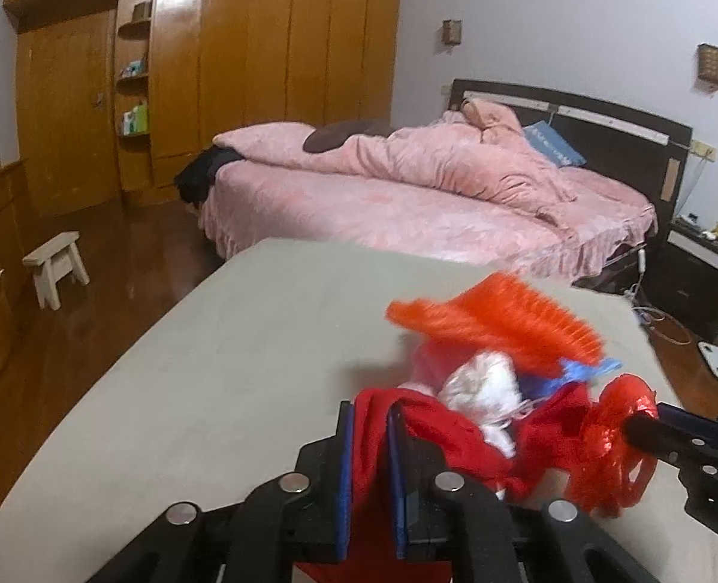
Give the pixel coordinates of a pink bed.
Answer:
(418, 196)

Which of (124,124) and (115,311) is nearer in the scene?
(115,311)

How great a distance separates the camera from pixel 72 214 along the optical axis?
2.53 m

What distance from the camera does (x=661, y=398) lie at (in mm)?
275

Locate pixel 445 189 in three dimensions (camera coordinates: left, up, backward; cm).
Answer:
(-26.6, 32.1, -110.0)

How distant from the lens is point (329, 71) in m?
2.90

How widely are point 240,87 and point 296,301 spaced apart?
288.0 cm

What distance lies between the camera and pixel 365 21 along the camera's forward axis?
9.219 feet

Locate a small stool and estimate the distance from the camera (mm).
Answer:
(58, 268), 1284 mm

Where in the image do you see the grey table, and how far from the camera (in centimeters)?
[226,364], 30.8 centimeters

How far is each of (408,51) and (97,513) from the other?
384.1 cm

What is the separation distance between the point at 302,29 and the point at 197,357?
128.60 inches

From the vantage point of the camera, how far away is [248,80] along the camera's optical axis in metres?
2.57

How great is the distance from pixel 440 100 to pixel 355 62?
2.919ft

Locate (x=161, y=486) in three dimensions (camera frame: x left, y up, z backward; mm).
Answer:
(133, -126, -193)

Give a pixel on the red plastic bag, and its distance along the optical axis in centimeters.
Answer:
[615, 448], 14.9 centimeters

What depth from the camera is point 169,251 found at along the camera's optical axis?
71.84 inches

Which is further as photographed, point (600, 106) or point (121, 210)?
point (121, 210)

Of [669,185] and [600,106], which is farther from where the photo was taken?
[600,106]

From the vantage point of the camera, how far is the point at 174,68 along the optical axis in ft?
7.15

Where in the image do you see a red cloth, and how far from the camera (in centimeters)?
[455,440], 12.3 centimeters

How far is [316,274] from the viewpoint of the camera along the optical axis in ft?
1.54
